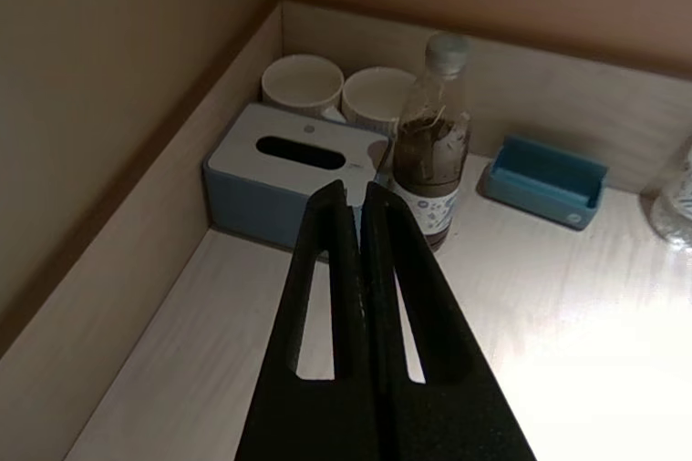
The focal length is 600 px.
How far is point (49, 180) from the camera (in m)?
0.39
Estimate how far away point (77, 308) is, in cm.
43.0
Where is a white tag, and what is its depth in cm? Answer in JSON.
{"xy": [431, 210], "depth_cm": 54.7}
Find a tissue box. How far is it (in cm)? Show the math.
Position in the image: (285, 152)
Opposite edges: (273, 243), (306, 117)
Span in pixels = sqrt((306 - 273)^2 + (243 - 117)^2) = 130 px
Real span ≈ 13.1 cm
Distance = focal length * real span / span in pixels = 600 * 13.1 / 130 = 60.5 cm
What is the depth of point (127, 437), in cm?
48.3
